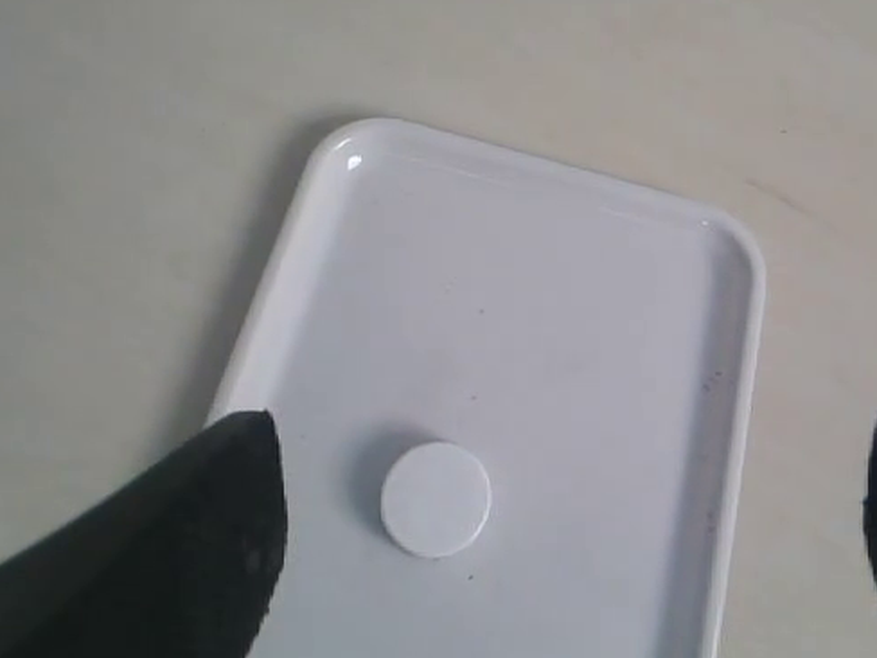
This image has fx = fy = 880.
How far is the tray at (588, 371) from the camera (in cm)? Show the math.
Real span ≈ 19.6 cm
Opposite edges: (217, 393), (743, 463)
Span in the image = √((743 - 217)² + (463 - 393)²) = 531 px
Depth = focal length × real span / span in the image = 880 × 19.6 / 531 = 32.5 cm
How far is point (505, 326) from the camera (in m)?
0.349
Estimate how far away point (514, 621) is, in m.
0.313
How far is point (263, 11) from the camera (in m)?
0.383
